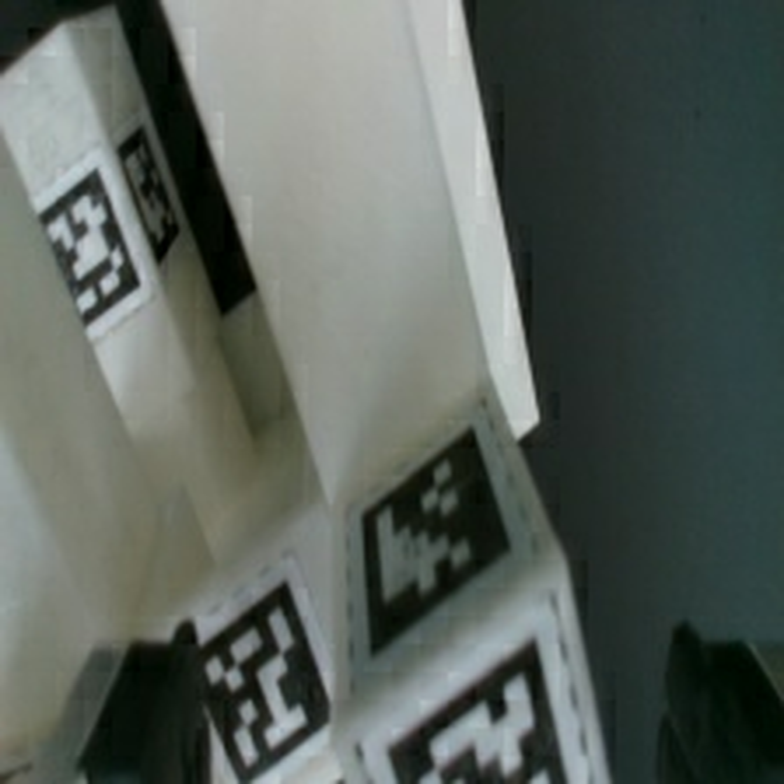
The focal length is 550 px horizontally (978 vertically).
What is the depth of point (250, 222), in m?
0.080
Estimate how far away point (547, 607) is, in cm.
6.6
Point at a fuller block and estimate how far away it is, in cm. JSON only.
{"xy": [467, 656], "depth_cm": 6.6}
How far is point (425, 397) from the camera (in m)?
0.089
